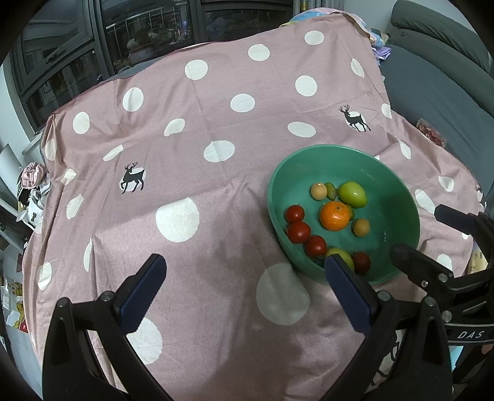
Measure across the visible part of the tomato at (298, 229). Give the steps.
Real span ≈ 2.9 cm
Edge pixels: (298, 221), (298, 243)
Apparent span = 243 − 221 = 22 px
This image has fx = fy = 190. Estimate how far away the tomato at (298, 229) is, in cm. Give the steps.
Depth = focal length × real span / apparent span = 190 × 2.9 / 22 = 25.0 cm
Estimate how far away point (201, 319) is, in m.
0.195
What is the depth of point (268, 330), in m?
0.180
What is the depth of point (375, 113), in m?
0.440
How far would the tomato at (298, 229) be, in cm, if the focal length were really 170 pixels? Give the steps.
Depth = focal length × real span / apparent span = 170 × 2.9 / 22 = 22.4 cm
